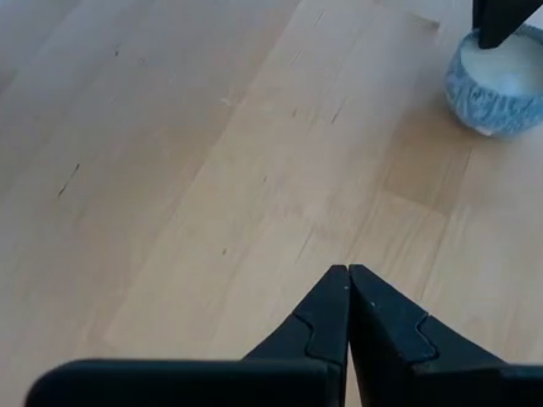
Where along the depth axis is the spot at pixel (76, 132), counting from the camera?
0.249 m
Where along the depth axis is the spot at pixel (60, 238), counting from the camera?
0.225 m
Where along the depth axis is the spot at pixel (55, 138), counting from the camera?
0.248 m
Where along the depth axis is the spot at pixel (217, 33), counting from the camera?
0.268 m
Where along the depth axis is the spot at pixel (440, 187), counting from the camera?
0.217 m
